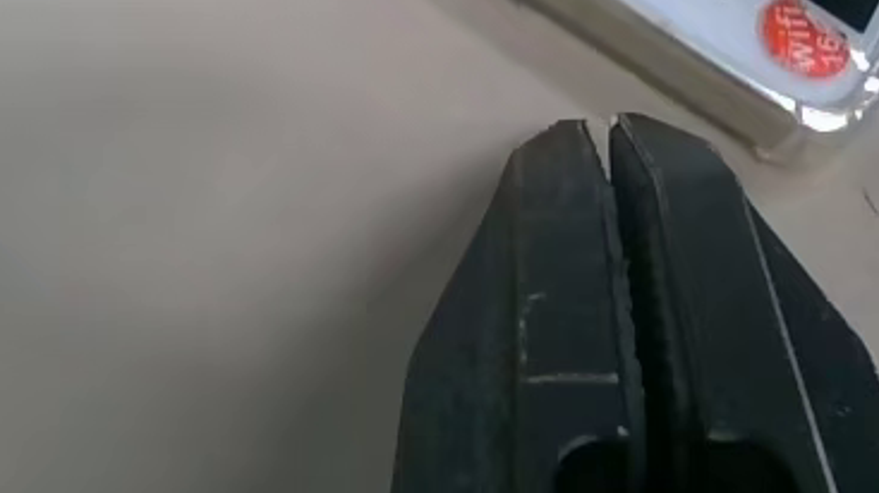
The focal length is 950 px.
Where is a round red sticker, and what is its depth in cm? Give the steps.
Pixel: (803, 49)
Edge pixels: (764, 9), (836, 72)
Span in pixels = sqrt((836 - 764)^2 + (72 - 9)^2) = 96 px
Physical span ≈ 1.2 cm
Distance from the camera = focal length * physical span / span in pixels = 950 * 1.2 / 96 = 11.9 cm
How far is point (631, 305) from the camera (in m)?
0.067
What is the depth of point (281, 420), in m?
0.083
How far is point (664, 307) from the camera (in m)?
0.066
